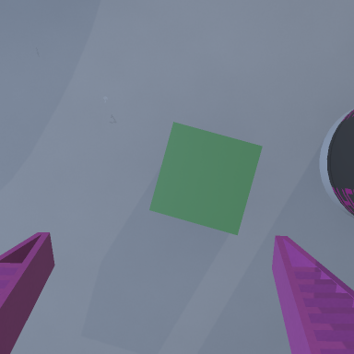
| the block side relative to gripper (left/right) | right |
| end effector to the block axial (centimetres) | 5 |
